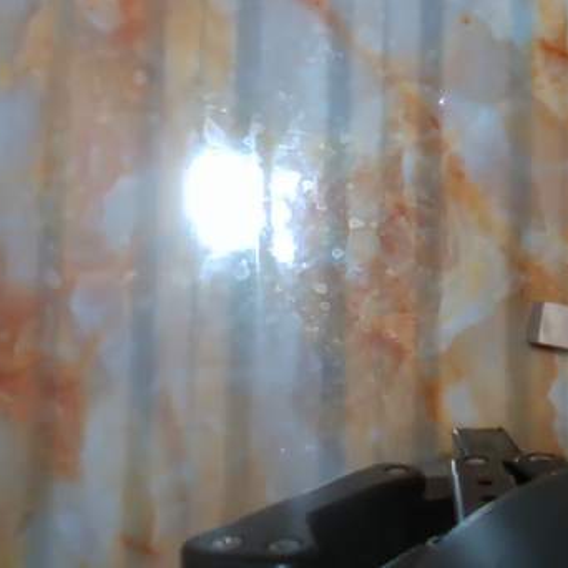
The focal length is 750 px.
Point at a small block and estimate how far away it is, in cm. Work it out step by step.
Location: (557, 319)
Edges: (552, 346), (560, 305)
Size in the image = √((560 - 552)² + (346 - 305)²) = 42 px
True size ≈ 1.9 cm
Depth = focal length · true size / size in the image = 750 · 1.9 / 42 = 33.9 cm
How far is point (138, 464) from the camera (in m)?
0.354
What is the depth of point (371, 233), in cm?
36.6
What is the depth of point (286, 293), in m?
0.363
